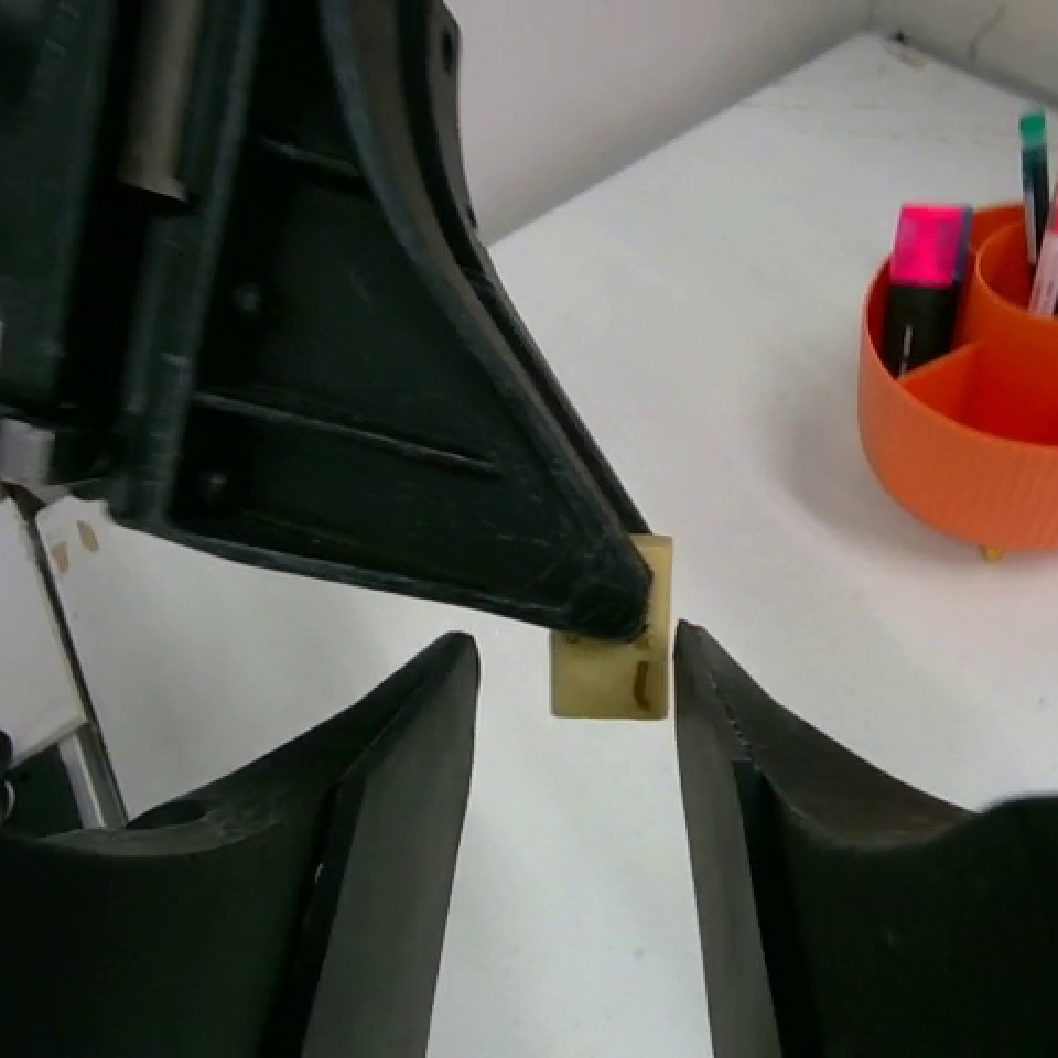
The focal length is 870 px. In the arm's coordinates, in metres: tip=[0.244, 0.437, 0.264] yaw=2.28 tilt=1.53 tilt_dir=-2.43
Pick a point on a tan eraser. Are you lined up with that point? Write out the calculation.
Tan eraser: pixel (607, 682)
Going straight down, the gripper lands at: (574, 647)
Offset right in the image ≈ 0.004 m
Offset up in the image ≈ -0.003 m
Image right, in the arm's axes = (cos(yaw), sin(yaw)) = (cos(2.28), sin(2.28)) = (-0.651, 0.759)
Image up, in the arm's axes = (-sin(yaw), cos(yaw)) = (-0.759, -0.651)
Move = offset right × image right + offset up × image up = 0.004 × (-0.651, 0.759) + (-0.003) × (-0.759, -0.651) = (0.000, 0.005) m
Goal = tip + move = (0.244, 0.437) + (0.000, 0.005) = (0.244, 0.442) m
Distance to move = √(0.000² + 0.005²) = 0.005 m
Lined up (within 0.02 m)? 0.005 < 0.02, so yes
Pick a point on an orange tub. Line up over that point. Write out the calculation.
Orange tub: pixel (1021, 486)
Going straight down, the gripper lands at: (574, 647)
Offset right in the image ≈ 0.143 m
Offset up in the image ≈ 0.146 m
Image right, in the arm's axes = (cos(yaw), sin(yaw)) = (cos(2.28), sin(2.28)) = (-0.651, 0.759)
Image up, in the arm's axes = (-sin(yaw), cos(yaw)) = (-0.759, -0.651)
Move = offset right × image right + offset up × image up = 0.143 × (-0.651, 0.759) + 0.146 × (-0.759, -0.651) = (-0.204, 0.013) m
Goal = tip + move = (0.244, 0.437) + (-0.204, 0.013) = (0.040, 0.450) m
Distance to move = √((-0.204)² + 0.013²) = 0.204 m
Lined up before the move (within 0.02 m)? 0.204 ≥ 0.02, so no
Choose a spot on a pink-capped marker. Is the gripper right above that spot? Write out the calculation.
Pink-capped marker: pixel (924, 247)
Going straight down, the gripper lands at: (574, 647)
Offset right in the image ≈ 0.125 m
Offset up in the image ≈ 0.246 m
Image right, in the arm's axes = (cos(yaw), sin(yaw)) = (cos(2.28), sin(2.28)) = (-0.651, 0.759)
Image up, in the arm's axes = (-sin(yaw), cos(yaw)) = (-0.759, -0.651)
Move = offset right × image right + offset up × image up = 0.125 × (-0.651, 0.759) + 0.246 × (-0.759, -0.651) = (-0.268, -0.065) m
Goal = tip + move = (0.244, 0.437) + (-0.268, -0.065) = (-0.024, 0.372) m
Distance to move = √((-0.268)² + (-0.065)²) = 0.276 m
Lined up (within 0.02 m)? 0.276 ≥ 0.02, so no
